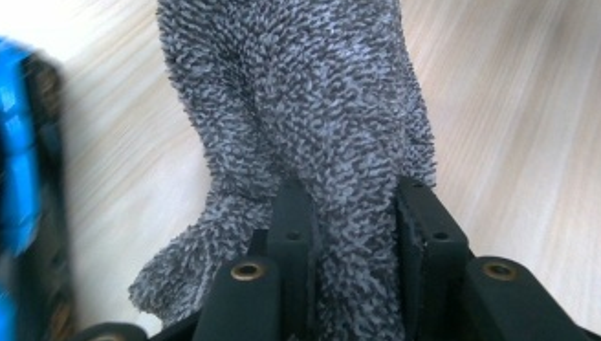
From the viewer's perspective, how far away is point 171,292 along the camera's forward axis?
8.9 centimetres

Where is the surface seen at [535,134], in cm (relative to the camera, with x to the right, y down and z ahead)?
(11.9, -1.8, 19.7)

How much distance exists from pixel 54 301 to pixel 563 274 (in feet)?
0.640

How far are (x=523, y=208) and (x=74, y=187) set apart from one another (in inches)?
7.50

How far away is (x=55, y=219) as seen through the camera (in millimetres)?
138

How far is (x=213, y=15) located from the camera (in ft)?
0.293

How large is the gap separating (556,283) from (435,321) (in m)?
0.131

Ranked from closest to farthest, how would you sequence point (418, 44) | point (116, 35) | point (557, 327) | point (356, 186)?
point (557, 327) < point (356, 186) < point (116, 35) < point (418, 44)

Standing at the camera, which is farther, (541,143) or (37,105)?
(541,143)

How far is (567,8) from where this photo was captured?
0.242 m

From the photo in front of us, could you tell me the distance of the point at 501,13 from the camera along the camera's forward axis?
0.231m

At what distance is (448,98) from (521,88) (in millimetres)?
45

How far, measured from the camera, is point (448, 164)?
0.182 meters

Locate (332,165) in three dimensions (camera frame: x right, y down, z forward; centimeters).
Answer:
(0.6, -0.1, 7.8)

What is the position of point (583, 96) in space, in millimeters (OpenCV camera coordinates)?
(155, -41, 213)

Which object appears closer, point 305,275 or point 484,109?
point 305,275

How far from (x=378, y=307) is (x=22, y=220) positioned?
0.114 meters

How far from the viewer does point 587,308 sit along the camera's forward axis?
6.34 inches

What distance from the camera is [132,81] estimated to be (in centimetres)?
17.8

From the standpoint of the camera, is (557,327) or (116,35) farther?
(116,35)

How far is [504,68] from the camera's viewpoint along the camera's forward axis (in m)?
0.213

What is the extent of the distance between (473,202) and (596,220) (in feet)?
0.203

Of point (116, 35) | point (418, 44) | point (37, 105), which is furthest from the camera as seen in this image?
point (418, 44)
